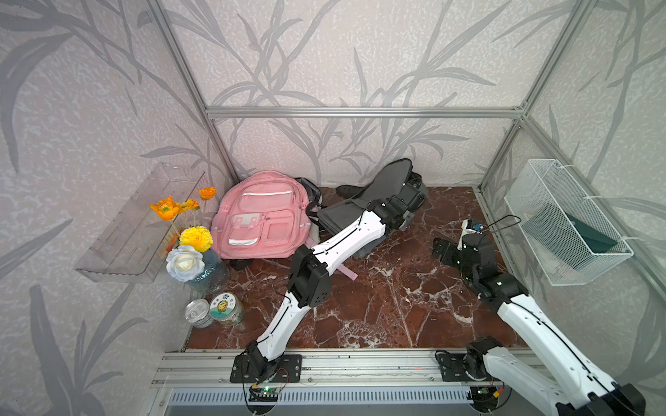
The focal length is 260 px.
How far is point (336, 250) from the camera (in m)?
0.560
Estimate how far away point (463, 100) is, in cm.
95.4
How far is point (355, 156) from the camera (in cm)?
115.1
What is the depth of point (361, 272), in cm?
95.2
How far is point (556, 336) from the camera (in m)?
0.460
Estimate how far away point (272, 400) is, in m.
0.716
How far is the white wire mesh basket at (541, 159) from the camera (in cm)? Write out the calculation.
Physical span ~ 9.4 cm
Edge pixels: (526, 159), (556, 159)
Apparent span = 556 - 526 = 30 px
Distance from the camera = focal length * physical span / apparent span = 260 * 9.4 / 30 = 81.5 cm
